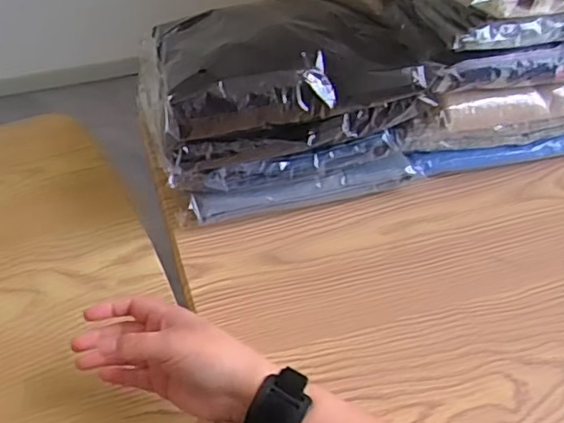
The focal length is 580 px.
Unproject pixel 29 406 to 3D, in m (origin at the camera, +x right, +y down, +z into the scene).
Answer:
(-0.210, 0.162, 0.476)

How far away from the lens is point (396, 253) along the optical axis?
613mm

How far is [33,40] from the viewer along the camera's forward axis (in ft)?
6.728

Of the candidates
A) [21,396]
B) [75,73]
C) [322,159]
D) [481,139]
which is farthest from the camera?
[75,73]

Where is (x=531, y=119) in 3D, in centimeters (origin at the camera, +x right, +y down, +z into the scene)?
(27.1, -10.2, 65.8)

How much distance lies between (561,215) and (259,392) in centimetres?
43.1

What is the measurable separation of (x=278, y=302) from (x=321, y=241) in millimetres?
94

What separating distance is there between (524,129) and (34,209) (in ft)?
1.866

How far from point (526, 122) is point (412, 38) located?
0.162m

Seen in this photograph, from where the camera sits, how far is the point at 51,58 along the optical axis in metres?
2.074

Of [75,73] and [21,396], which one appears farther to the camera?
[75,73]

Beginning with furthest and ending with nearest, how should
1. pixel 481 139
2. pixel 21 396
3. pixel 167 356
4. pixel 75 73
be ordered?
pixel 75 73 → pixel 481 139 → pixel 21 396 → pixel 167 356

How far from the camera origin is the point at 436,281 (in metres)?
0.592

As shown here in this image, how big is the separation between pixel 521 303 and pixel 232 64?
1.175 ft

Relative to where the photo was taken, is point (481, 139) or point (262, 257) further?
point (481, 139)

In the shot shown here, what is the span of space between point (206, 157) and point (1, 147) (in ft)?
1.019

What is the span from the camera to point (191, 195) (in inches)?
23.56

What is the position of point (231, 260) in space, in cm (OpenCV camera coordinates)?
(-5.2, 4.9, 59.3)

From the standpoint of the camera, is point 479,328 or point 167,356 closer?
point 167,356

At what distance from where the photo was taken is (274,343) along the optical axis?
1.740 ft

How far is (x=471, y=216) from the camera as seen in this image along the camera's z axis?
0.652 meters

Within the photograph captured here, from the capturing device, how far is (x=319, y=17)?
0.621 metres

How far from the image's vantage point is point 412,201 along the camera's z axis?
671 millimetres
